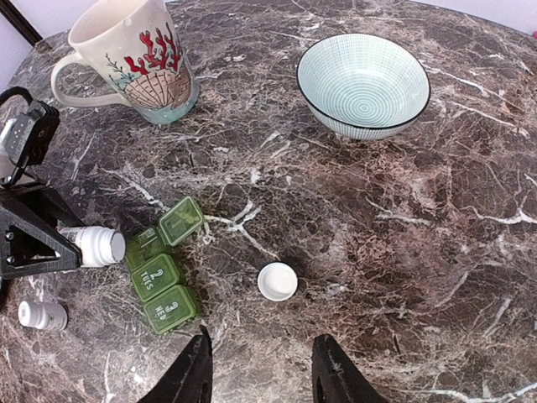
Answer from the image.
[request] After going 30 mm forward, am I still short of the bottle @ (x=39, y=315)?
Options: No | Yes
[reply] Yes
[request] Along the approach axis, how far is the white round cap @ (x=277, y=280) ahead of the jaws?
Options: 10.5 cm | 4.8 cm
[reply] 10.5 cm
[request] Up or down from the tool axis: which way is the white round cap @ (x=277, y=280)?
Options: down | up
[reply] down
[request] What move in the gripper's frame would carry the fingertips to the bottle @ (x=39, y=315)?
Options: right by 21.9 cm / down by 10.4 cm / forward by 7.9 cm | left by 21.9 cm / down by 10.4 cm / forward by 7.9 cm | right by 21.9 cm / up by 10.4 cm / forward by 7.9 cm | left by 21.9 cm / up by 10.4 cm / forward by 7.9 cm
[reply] left by 21.9 cm / down by 10.4 cm / forward by 7.9 cm
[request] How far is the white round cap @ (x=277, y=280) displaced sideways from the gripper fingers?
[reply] right by 1.2 cm
